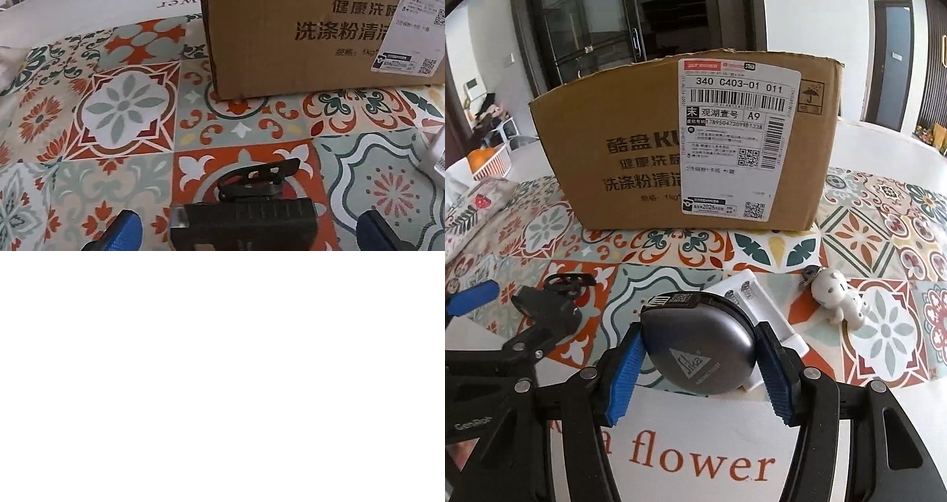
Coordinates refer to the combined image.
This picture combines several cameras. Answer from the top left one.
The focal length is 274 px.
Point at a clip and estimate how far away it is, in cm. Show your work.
Pixel: (243, 230)
Endpoints: (172, 218), (314, 204)
Span in the image = sqrt((314 - 172)^2 + (218 - 204)^2) = 143 px
Real span: about 6.9 cm
Distance = focal length * real span / span in the image = 274 * 6.9 / 143 = 13.2 cm
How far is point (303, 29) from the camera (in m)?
0.159
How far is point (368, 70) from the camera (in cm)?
19.2
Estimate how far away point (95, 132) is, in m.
0.192
